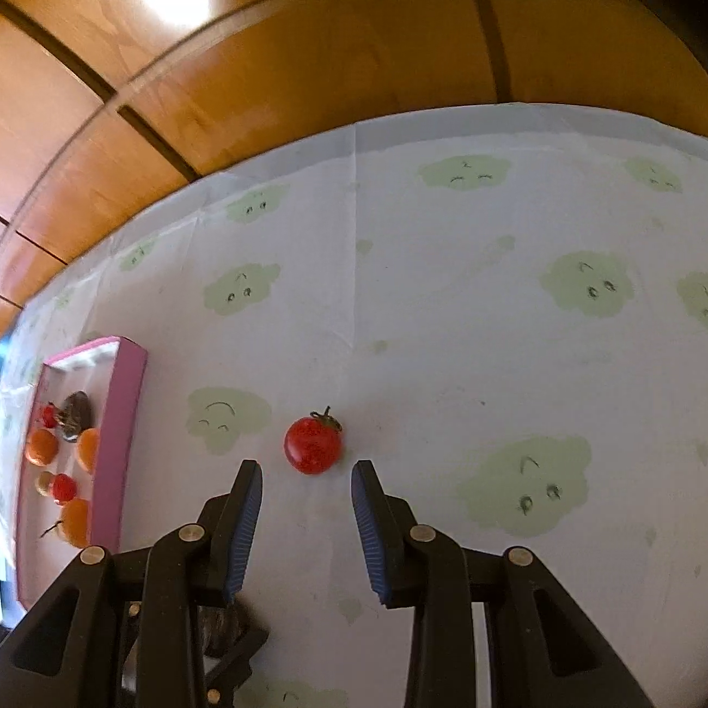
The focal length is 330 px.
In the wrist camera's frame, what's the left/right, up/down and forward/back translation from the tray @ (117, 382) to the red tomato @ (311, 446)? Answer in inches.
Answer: right: 5.9 / down: 1.2 / back: 2.9
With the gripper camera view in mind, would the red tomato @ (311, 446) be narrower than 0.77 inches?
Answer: no
